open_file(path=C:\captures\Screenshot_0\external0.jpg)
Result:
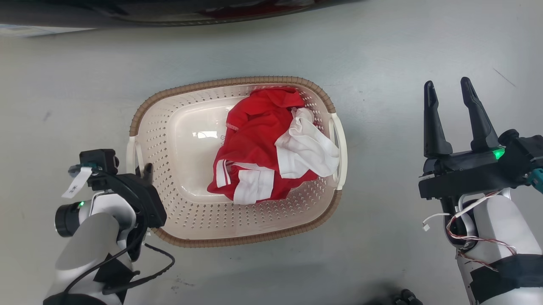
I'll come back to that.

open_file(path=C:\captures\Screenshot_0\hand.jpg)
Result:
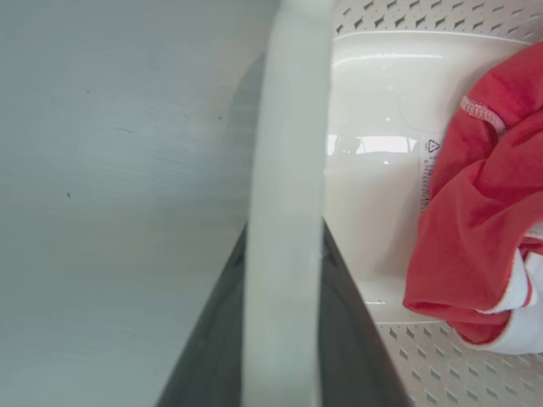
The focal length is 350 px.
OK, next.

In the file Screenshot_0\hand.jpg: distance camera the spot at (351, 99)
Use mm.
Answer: 188 mm.
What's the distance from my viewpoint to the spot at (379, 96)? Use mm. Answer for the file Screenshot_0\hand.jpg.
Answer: 189 mm.
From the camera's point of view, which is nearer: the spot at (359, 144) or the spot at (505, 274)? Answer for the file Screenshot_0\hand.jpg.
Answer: The spot at (505, 274).
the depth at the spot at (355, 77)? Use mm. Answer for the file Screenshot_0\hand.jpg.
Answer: 186 mm.
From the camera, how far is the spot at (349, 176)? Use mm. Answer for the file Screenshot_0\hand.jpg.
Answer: 196 mm.
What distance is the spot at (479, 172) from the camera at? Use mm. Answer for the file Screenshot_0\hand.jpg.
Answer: 171 mm.
